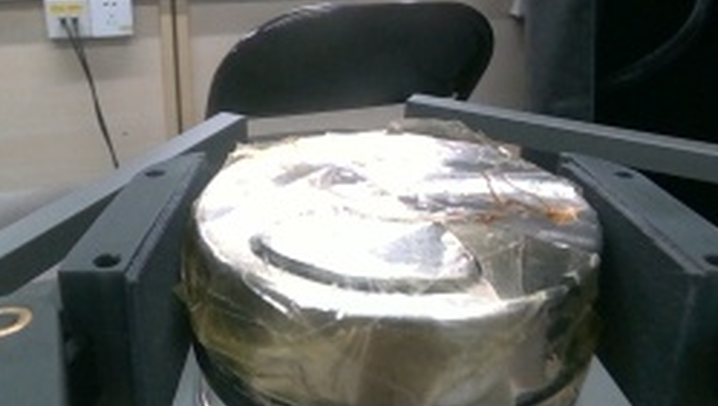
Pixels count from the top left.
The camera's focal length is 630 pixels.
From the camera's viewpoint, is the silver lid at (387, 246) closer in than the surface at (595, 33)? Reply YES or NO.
YES.
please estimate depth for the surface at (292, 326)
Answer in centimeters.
I'd estimate 7.0 centimeters.
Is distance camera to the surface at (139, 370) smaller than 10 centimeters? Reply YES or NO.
YES.
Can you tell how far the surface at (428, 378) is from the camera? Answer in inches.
I'd say 2.8 inches.
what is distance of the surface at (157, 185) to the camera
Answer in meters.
Maybe 0.094 meters.
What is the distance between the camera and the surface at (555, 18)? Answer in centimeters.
Roughly 134.9 centimeters.
